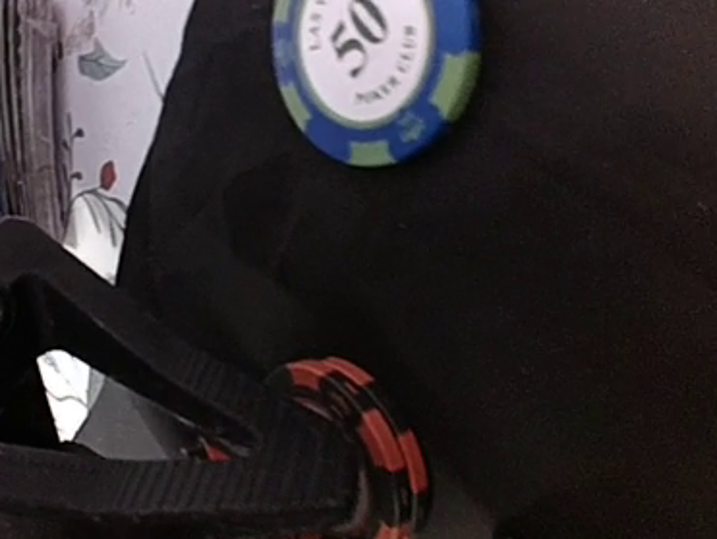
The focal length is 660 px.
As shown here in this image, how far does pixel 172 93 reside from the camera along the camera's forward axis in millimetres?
130

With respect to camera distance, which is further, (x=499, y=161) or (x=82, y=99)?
(x=82, y=99)

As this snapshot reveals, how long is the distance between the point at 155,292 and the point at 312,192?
0.208ft

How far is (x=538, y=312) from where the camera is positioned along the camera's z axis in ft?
0.274

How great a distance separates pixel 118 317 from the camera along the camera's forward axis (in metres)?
0.103

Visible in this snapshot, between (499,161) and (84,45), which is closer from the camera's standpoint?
(499,161)

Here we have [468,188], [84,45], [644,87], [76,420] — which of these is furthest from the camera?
[76,420]

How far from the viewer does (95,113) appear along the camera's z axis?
0.557 feet

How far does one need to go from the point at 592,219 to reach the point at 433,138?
2.5 centimetres

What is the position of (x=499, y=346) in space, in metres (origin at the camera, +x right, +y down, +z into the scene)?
(0.019, 0.011, 0.089)

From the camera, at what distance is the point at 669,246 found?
0.069 metres

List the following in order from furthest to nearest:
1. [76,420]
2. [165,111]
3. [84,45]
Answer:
1. [76,420]
2. [84,45]
3. [165,111]

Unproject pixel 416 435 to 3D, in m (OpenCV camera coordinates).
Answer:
(0.009, 0.026, 0.103)

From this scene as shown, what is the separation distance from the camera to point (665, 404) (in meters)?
0.073

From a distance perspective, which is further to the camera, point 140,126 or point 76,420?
point 76,420

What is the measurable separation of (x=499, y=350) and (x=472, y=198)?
0.069ft

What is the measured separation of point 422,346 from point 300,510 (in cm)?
3.1

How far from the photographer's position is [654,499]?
75 mm

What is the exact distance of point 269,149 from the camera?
114mm

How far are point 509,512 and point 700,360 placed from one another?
38 millimetres

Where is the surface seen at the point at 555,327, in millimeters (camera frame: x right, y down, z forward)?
(25, 8, 82)

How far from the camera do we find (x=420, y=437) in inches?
4.05
